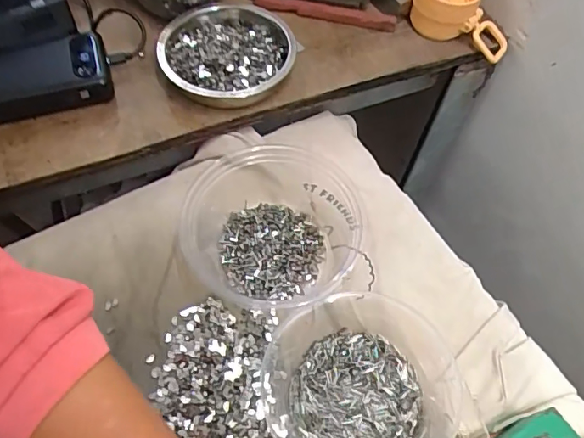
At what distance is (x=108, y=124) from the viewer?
0.443 metres

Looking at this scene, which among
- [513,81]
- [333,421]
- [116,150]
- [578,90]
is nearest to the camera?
[333,421]

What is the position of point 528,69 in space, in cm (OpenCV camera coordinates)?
(24.8, -15.7, 52.4)

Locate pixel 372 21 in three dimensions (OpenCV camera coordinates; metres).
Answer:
(0.085, -0.208, 0.526)

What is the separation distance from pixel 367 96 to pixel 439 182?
9.08 inches

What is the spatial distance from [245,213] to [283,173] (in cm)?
6.0

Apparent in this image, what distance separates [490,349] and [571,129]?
0.269 m

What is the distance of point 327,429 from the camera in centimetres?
32.7

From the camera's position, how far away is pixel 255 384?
351mm

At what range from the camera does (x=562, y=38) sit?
1.596 ft

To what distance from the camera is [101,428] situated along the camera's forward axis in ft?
0.840

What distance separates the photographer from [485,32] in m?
0.512

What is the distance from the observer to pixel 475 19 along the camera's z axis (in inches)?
20.06

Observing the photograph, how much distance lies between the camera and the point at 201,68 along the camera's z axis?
45.2cm

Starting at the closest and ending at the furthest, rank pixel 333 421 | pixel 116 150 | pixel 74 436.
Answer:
pixel 74 436 < pixel 333 421 < pixel 116 150

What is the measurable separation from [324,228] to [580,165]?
287 millimetres

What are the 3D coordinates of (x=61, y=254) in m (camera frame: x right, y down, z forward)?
(-0.187, 0.029, 0.404)

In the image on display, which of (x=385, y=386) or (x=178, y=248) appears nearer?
(x=385, y=386)

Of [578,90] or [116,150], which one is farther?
[578,90]

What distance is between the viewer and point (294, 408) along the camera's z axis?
33.7cm

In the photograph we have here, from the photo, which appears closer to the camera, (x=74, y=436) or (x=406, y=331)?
(x=74, y=436)

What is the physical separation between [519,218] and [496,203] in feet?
0.116

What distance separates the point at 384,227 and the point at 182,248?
0.173 meters
